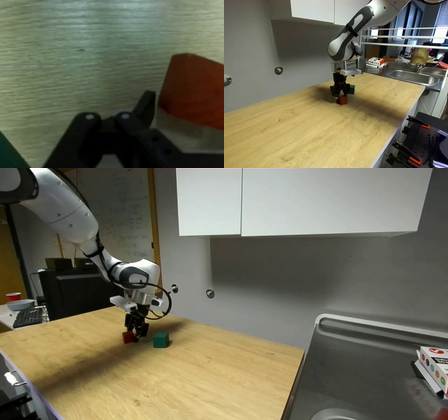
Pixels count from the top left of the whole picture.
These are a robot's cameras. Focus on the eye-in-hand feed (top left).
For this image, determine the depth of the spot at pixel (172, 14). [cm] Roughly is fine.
The spot at pixel (172, 14) sits about 17 cm away.
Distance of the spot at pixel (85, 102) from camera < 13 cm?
No.
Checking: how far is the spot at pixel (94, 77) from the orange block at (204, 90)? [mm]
Looks like 81 mm.
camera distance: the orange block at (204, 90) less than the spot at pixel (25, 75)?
Yes.
